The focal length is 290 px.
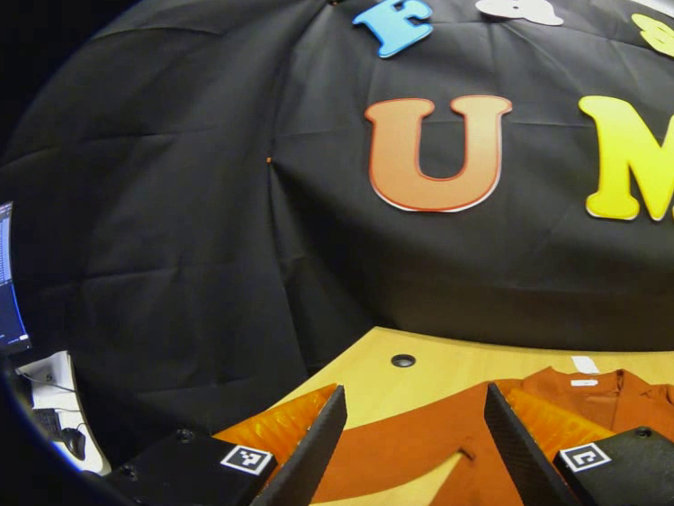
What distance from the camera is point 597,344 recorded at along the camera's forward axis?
39.3 cm

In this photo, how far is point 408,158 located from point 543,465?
0.597 meters

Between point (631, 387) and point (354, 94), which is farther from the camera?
point (354, 94)

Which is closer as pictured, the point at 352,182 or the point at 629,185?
the point at 629,185

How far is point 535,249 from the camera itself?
1.414 feet

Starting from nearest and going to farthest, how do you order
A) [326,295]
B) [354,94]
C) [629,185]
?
[629,185]
[354,94]
[326,295]

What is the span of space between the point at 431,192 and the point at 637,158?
43.3cm

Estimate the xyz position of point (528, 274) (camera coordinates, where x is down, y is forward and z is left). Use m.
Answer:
(0.042, 0.447, -0.352)

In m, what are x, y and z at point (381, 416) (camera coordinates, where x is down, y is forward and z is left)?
(0.289, 0.382, -0.052)

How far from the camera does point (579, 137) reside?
1.145ft

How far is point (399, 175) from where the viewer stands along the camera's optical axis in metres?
0.570

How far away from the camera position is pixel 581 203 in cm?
36.6

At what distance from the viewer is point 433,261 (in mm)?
554

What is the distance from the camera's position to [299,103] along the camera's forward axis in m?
0.685

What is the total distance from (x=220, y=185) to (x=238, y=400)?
640 mm

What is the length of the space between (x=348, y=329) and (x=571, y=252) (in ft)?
1.929

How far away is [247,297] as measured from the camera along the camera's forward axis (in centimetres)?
71.4
